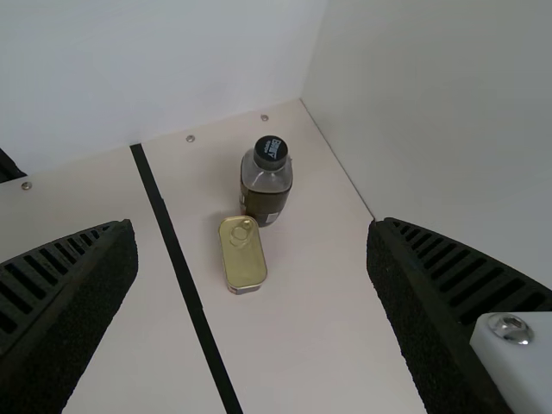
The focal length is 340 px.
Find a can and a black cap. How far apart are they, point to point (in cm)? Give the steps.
Can: pixel (246, 271), depth ≈ 44.6 cm
Black cap: pixel (271, 148), depth ≈ 39.3 cm
Gap across the image ≈ 15.5 cm
Depth gap = 44.6 - 39.3 = 5.3 cm
Straight-line distance = √(gap across the image² + depth gap²) = √(15.5² + 5.3²) = 16.4 cm
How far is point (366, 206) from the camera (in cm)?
57.2
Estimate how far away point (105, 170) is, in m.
0.536
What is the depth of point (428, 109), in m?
0.393
